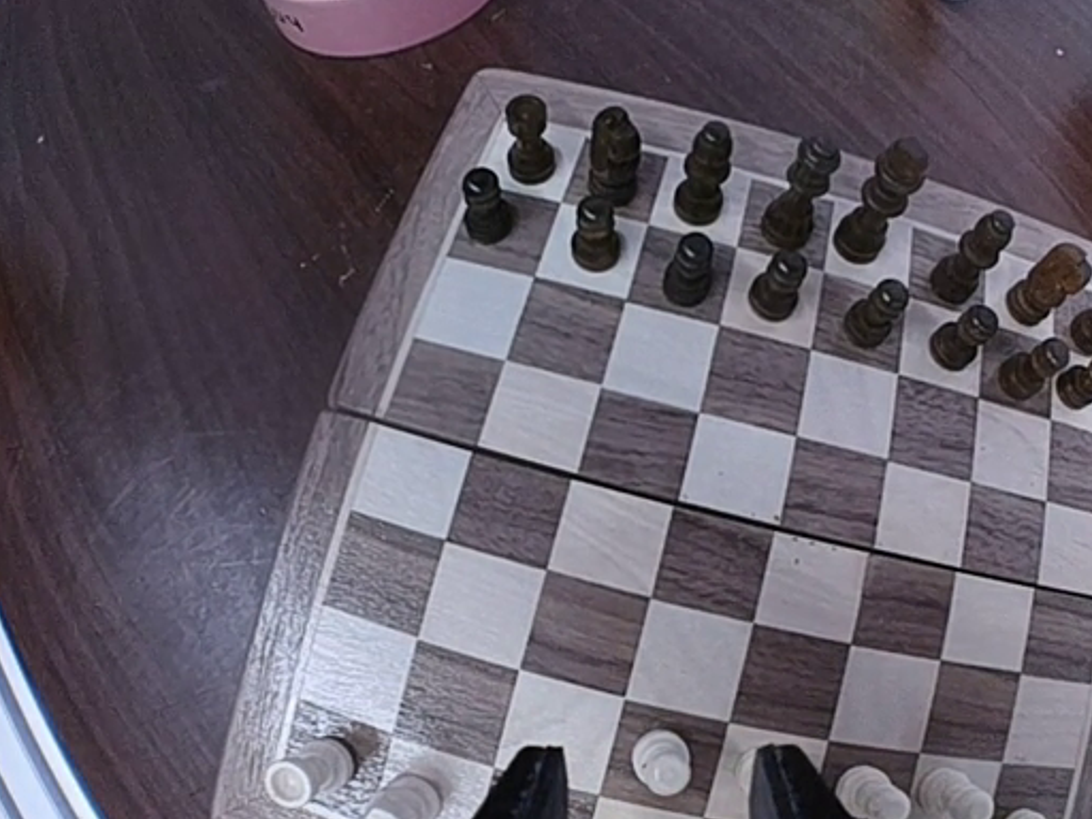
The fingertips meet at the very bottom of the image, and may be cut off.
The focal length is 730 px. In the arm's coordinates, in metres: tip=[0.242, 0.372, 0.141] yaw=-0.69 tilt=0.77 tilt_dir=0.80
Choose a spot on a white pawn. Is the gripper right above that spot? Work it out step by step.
White pawn: at (662, 758)
Where the gripper would land: (634, 719)
Offset right in the image ≈ 0.007 m
Offset up in the image ≈ -0.010 m
Image right, in the arm's axes = (cos(yaw), sin(yaw)) = (cos(-0.69), sin(-0.69)) = (0.771, -0.637)
Image up, in the arm's axes = (-sin(yaw), cos(yaw)) = (0.637, 0.771)
Move = offset right * image right + offset up * image up = 0.007 * (0.771, -0.637) + (-0.010) * (0.637, 0.771) = (-0.001, -0.012) m
Goal = tip + move = (0.242, 0.372) + (-0.001, -0.012) = (0.241, 0.360) m
Distance to move = sqrt((-0.001)^2 + (-0.012)^2) = 0.012 m
Lined up (within 0.02 m)? 0.012 < 0.02, so yes
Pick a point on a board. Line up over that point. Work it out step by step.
Board: at (679, 532)
Where the gripper would land: (634, 719)
Offset right in the image ≈ 0.014 m
Offset up in the image ≈ 0.054 m
Image right, in the arm's axes = (cos(yaw), sin(yaw)) = (cos(-0.69), sin(-0.69)) = (0.771, -0.637)
Image up, in the arm's axes = (-sin(yaw), cos(yaw)) = (0.637, 0.771)
Move = offset right * image right + offset up * image up = 0.014 * (0.771, -0.637) + 0.054 * (0.637, 0.771) = (0.045, 0.033) m
Goal = tip + move = (0.242, 0.372) + (0.045, 0.033) = (0.287, 0.405) m
Distance to move = sqrt(0.045^2 + 0.033^2) = 0.056 m
Lined up to begin with (within 0.02 m)? 0.056 >= 0.02, so no
